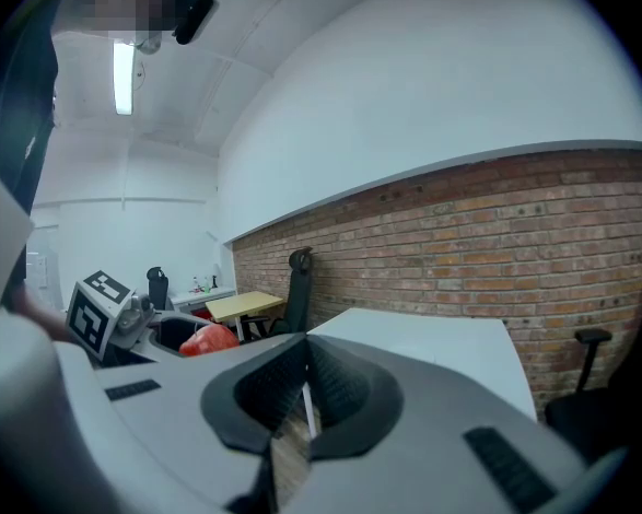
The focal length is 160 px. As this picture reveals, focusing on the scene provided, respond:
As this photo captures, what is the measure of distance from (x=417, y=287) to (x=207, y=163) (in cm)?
295.1

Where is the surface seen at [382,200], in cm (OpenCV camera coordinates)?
(31.4, -28.8, 80.2)

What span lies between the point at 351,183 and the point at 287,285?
36.80 inches

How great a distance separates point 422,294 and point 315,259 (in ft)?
2.24

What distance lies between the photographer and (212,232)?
78.94 inches

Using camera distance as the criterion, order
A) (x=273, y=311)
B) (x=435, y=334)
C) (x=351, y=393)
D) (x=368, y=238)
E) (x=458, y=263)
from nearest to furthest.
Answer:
(x=351, y=393) → (x=435, y=334) → (x=458, y=263) → (x=368, y=238) → (x=273, y=311)

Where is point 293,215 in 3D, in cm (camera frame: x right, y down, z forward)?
(-20.9, -31.5, 124.5)

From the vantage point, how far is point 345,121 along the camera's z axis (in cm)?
74.2

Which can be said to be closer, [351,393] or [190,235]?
[351,393]

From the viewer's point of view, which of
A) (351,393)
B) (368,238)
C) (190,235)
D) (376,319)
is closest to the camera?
(351,393)

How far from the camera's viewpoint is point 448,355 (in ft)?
1.26

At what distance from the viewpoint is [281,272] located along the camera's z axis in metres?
1.38

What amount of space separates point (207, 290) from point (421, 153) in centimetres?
212.1

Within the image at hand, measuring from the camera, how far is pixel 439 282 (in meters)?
0.65

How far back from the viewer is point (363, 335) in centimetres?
62.4

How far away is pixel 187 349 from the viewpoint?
143 millimetres

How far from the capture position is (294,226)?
1.24m

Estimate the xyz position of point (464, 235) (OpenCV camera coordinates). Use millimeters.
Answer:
(602, -88, 573)

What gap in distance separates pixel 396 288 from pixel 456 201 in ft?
1.59

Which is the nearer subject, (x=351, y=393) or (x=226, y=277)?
(x=351, y=393)

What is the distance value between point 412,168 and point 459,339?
662mm

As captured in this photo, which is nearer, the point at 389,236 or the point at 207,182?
the point at 389,236

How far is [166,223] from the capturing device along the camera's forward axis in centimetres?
159.2
